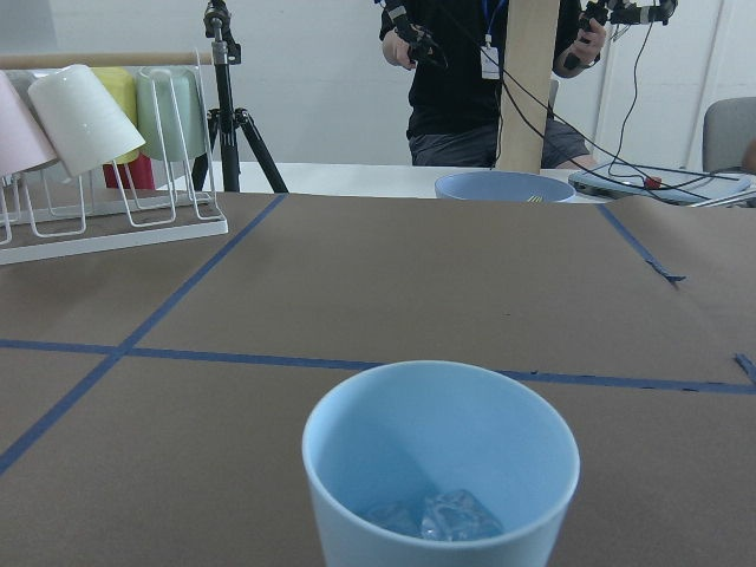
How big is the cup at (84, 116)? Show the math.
Actual size ≈ 8.6 cm
Opposite edges: (59, 70), (109, 162)
Size in the image = √((109 - 59)² + (162 - 70)²) = 105 px
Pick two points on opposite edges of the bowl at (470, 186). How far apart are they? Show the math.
Actual size ≈ 19.6 cm
Opposite edges: (435, 183), (573, 188)
Size in the image = √((573 - 435)² + (188 - 183)²) = 138 px
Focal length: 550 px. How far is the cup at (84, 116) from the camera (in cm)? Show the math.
Depth = focal length · actual size / size in the image = 550 · 8.6 / 105 = 45.0 cm
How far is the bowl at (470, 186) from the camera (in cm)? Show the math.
Depth = focal length · actual size / size in the image = 550 · 19.6 / 138 = 78.1 cm
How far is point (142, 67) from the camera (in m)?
0.538
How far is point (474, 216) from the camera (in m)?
0.633
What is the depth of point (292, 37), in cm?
235.1
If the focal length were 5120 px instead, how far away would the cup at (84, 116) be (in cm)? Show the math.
Depth = focal length · actual size / size in the image = 5120 · 8.6 / 105 = 419.4 cm
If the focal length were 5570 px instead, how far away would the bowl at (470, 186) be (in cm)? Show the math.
Depth = focal length · actual size / size in the image = 5570 · 19.6 / 138 = 791.1 cm
